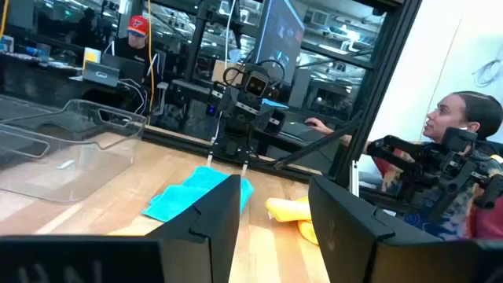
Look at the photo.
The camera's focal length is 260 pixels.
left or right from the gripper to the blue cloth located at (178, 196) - left
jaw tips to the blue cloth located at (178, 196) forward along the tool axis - 308 mm
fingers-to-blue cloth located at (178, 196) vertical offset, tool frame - down by 194 mm
